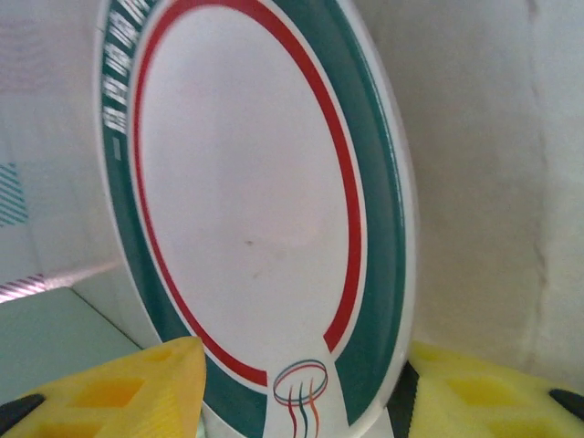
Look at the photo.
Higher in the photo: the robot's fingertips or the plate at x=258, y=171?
the plate at x=258, y=171

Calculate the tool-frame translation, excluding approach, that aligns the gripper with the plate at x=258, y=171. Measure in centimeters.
1.1 to the left / 3.5 up

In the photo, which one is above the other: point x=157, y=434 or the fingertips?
the fingertips

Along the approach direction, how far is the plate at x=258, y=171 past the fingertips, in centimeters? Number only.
4.5

